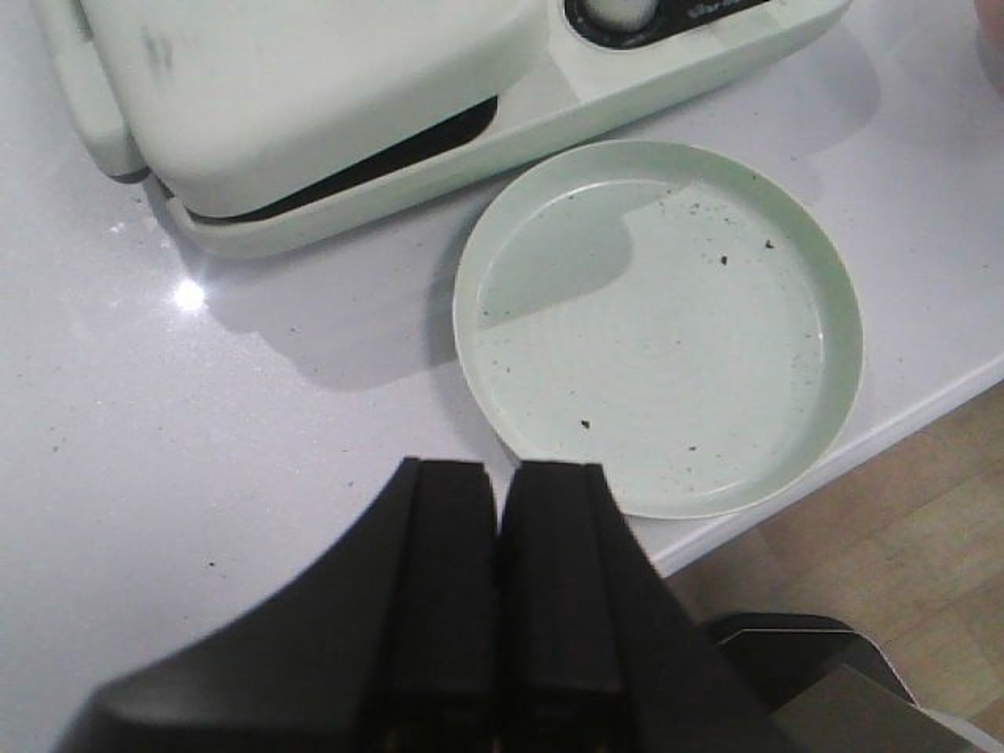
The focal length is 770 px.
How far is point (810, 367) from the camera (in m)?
0.364
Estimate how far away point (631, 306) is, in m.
0.373
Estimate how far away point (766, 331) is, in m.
0.371
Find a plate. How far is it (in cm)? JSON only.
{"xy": [656, 320], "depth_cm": 37.1}
